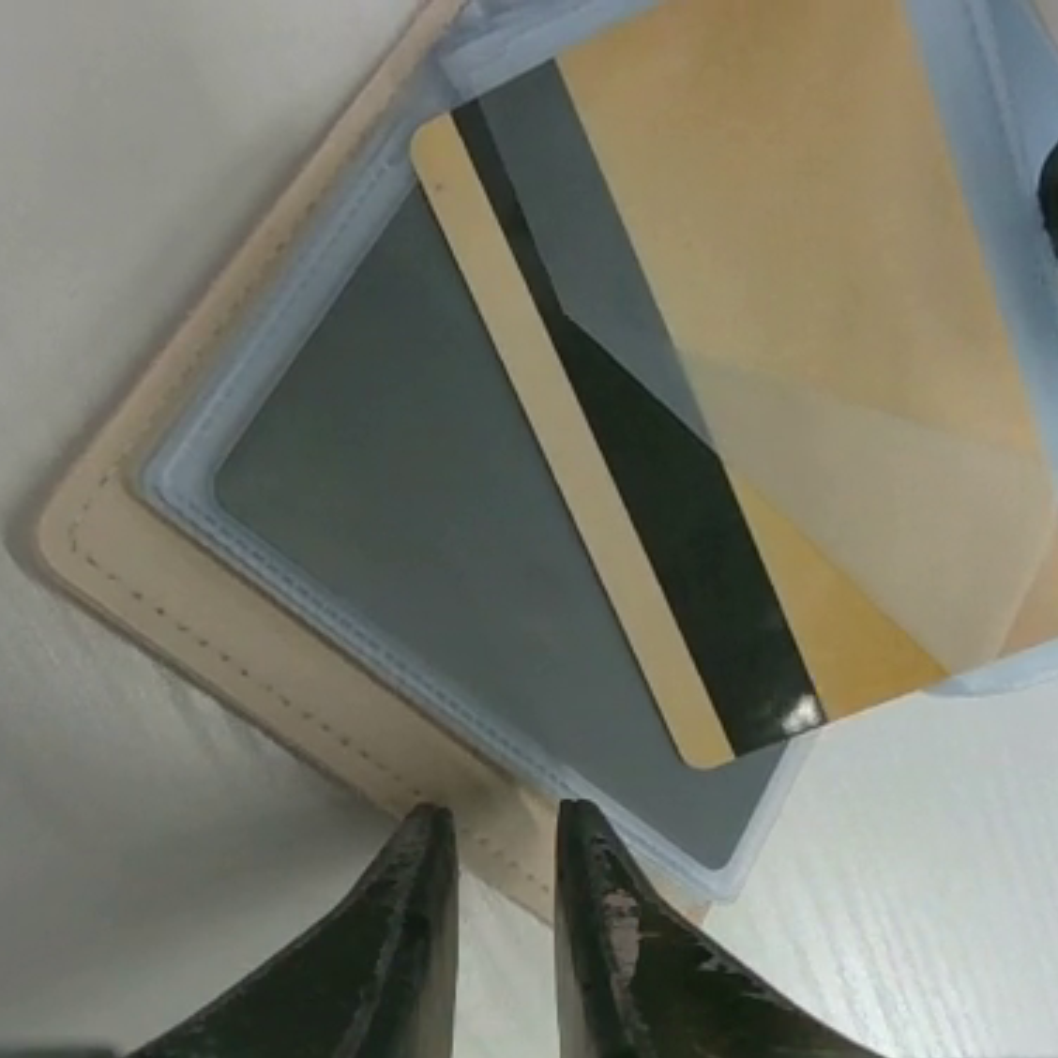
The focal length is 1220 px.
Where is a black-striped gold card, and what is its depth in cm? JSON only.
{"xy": [696, 195], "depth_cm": 13.6}
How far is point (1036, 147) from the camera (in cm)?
14.0
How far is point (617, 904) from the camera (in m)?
0.11
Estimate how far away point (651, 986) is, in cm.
8.8
